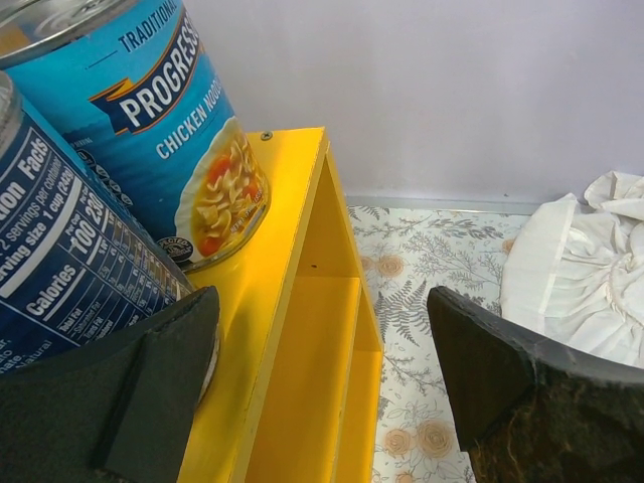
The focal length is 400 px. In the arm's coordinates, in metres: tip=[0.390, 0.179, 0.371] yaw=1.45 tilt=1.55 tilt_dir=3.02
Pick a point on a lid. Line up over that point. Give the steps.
Lid: at (30, 17)
Where the gripper would land: (401, 467)
Offset right in the image ≈ -0.091 m
Offset up in the image ≈ 0.080 m
Image right, in the arm's axes = (cos(yaw), sin(yaw)) = (cos(1.45), sin(1.45)) = (0.121, 0.993)
Image up, in the arm's axes = (-sin(yaw), cos(yaw)) = (-0.993, 0.121)
Move = offset right · image right + offset up · image up = -0.091 · (0.121, 0.993) + 0.080 · (-0.993, 0.121) = (-0.090, -0.081) m
New position = tip + move = (0.390, 0.179) + (-0.090, -0.081) = (0.300, 0.098) m
Length of the move = √((-0.090)² + (-0.081)²) = 0.121 m
Lined up before the move (within 0.02 m)? 0.121 ≥ 0.02, so no
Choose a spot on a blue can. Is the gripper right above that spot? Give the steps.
Blue can: at (84, 274)
Where the gripper would land: (401, 467)
Offset right in the image ≈ -0.048 m
Offset up in the image ≈ -0.023 m (as if seen from straight overhead; perspective puts the point's pixel above the landing spot)
Image right, in the arm's axes = (cos(yaw), sin(yaw)) = (cos(1.45), sin(1.45)) = (0.121, 0.993)
Image up, in the arm's axes = (-sin(yaw), cos(yaw)) = (-0.993, 0.121)
Move = offset right · image right + offset up · image up = -0.048 · (0.121, 0.993) + (-0.023) · (-0.993, 0.121) = (0.017, -0.050) m
New position = tip + move = (0.390, 0.179) + (0.017, -0.050) = (0.407, 0.129) m
Length of the move = √(0.017² + (-0.050)²) = 0.053 m
Lined up (within 0.02 m)? 0.053 ≥ 0.02, so no
